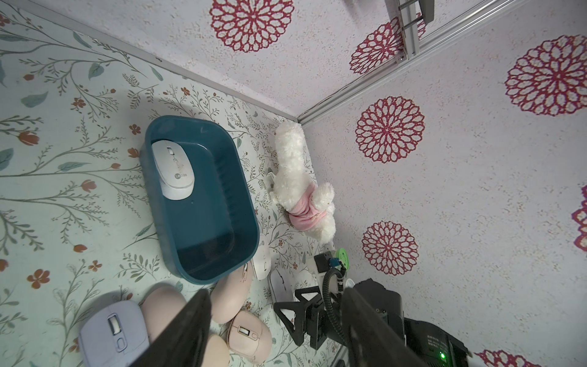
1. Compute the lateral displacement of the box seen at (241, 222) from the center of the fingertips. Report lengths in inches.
2.9 in to the left
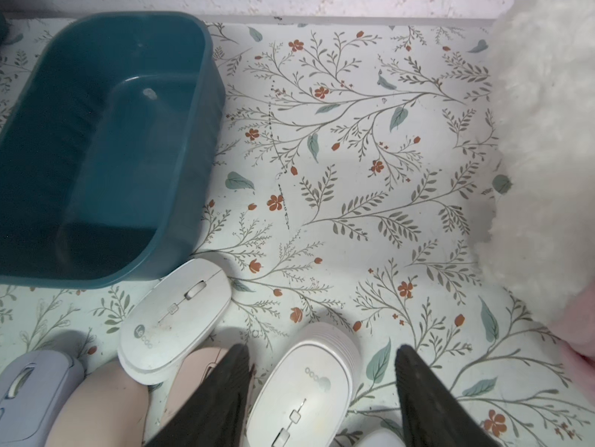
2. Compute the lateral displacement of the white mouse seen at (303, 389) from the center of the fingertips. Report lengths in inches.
0.5 in to the left
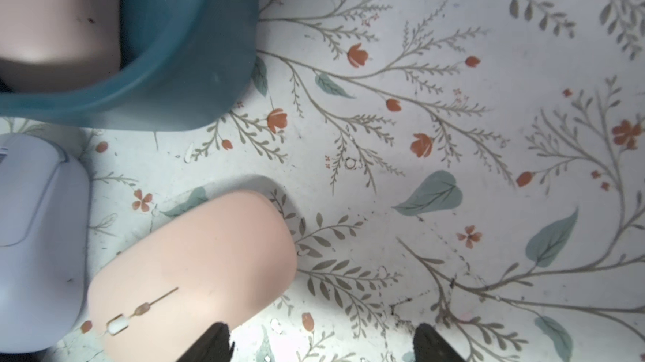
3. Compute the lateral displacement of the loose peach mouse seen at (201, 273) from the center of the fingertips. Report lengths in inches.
2.2 in to the left
